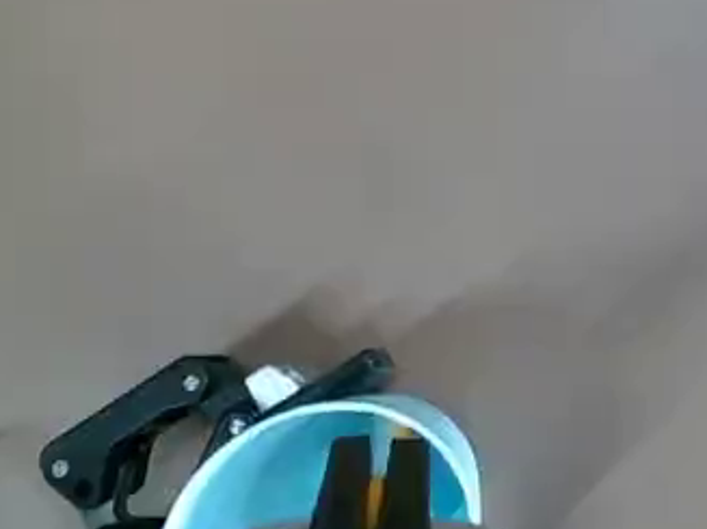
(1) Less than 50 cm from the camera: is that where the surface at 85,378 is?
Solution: yep
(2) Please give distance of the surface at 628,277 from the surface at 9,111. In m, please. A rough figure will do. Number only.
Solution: 0.23
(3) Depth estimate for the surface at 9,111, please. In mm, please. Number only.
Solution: 325
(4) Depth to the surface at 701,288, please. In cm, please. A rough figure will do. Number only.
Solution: 26
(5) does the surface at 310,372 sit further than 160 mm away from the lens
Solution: yep
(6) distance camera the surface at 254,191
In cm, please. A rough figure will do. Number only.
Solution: 30
